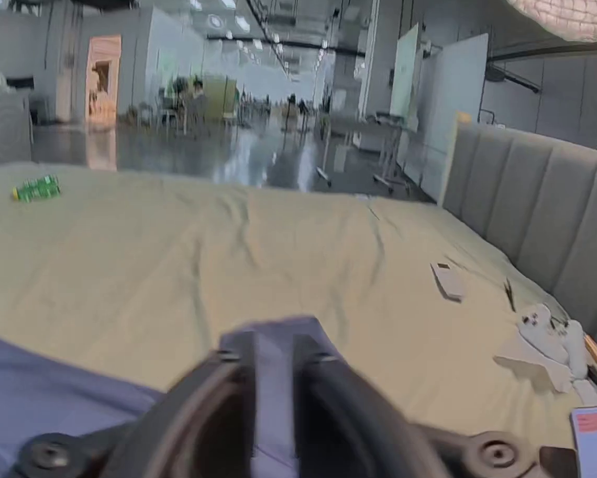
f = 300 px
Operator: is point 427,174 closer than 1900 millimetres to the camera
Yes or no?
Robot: no
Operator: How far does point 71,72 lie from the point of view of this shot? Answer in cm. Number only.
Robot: 512
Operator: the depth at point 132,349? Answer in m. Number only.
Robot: 0.32
